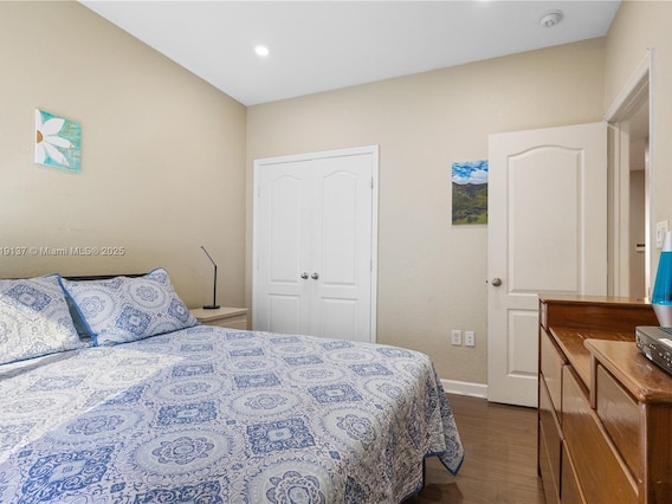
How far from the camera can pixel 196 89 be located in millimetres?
3253

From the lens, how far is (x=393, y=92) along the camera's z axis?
3.18 m

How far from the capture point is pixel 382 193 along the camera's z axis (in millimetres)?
3203

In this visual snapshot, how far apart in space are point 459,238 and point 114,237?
8.80 ft

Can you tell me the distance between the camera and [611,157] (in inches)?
94.3

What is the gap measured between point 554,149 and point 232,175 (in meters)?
2.97

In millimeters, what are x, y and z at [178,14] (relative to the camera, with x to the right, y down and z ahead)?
(-1087, -1644, 2444)

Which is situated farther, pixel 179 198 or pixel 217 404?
pixel 179 198

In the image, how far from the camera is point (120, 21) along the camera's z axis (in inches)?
100

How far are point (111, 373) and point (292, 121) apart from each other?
2.89 metres

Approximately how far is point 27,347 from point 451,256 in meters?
2.75

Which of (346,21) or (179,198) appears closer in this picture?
(346,21)

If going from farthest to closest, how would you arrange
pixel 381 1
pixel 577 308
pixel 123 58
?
pixel 123 58
pixel 381 1
pixel 577 308

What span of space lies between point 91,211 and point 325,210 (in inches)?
73.8

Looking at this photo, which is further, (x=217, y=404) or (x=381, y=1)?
(x=381, y=1)

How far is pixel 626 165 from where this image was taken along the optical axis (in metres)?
2.36

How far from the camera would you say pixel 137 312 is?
2.06 meters

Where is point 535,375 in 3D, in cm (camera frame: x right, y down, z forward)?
(152, 94, 256)

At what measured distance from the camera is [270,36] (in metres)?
2.63

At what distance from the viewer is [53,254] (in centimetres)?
223

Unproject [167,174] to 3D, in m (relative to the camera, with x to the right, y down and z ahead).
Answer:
(-1.41, -0.65, 2.97)

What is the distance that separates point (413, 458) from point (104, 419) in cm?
111

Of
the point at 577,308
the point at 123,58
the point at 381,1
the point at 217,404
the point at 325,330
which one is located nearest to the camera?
the point at 217,404
